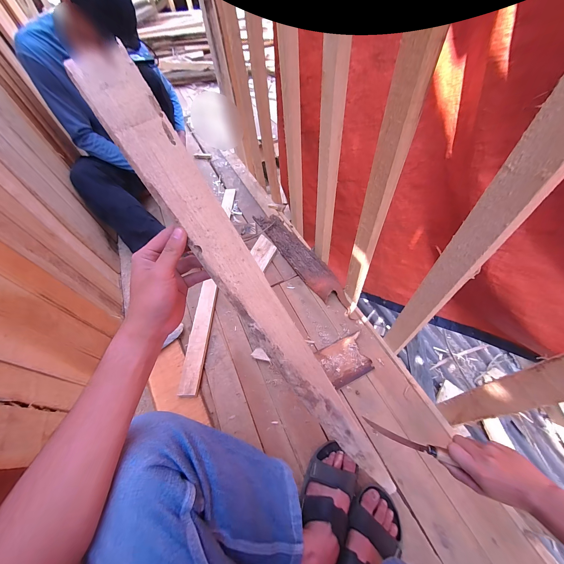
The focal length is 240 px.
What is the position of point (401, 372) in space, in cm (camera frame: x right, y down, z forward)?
(32.8, 24.9, 66.0)

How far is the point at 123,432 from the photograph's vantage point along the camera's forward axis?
25.3 cm

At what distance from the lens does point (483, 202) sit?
32.2 centimetres

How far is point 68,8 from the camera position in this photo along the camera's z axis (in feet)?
2.215

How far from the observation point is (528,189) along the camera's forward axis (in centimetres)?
27.1

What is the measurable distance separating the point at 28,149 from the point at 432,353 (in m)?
1.779

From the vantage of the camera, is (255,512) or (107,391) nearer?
(107,391)

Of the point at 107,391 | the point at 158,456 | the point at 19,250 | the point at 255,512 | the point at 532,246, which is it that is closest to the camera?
the point at 107,391

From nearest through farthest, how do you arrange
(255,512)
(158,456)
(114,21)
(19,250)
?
(158,456), (255,512), (19,250), (114,21)

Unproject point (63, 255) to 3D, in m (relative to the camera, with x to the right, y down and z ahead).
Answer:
(-0.616, -0.073, 0.675)

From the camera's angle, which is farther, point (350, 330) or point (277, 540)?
point (350, 330)

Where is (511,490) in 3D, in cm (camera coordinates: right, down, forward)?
(32.3, 29.3, 33.7)

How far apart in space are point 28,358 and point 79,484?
363 millimetres

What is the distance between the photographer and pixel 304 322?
77.7 centimetres

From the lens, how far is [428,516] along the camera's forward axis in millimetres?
504

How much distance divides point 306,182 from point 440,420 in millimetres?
964

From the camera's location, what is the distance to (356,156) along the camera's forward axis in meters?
0.924

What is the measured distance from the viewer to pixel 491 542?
18.48 inches

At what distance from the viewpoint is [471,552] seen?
466mm

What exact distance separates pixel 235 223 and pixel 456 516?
1.102 metres

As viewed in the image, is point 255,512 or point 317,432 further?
point 317,432

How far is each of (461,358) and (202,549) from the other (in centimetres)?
138.5

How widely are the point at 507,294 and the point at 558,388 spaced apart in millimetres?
470
